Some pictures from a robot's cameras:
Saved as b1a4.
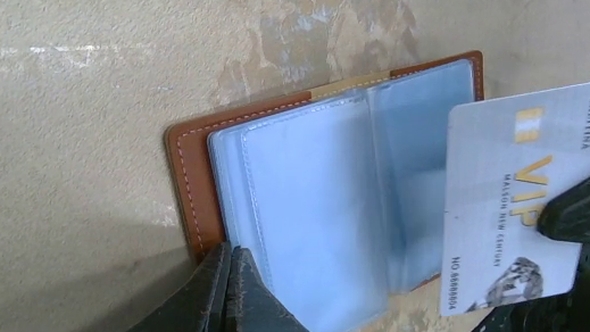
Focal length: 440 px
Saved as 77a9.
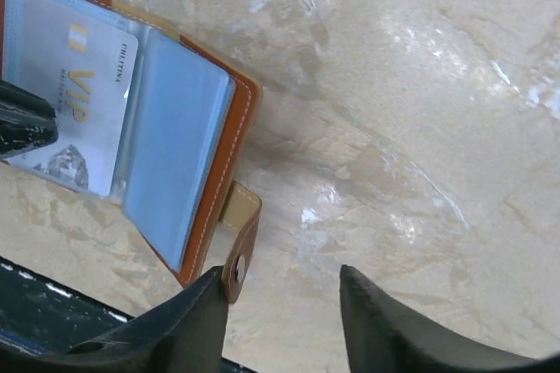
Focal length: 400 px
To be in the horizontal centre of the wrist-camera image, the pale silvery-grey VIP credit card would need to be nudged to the right.
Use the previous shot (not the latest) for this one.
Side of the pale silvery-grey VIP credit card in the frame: right.
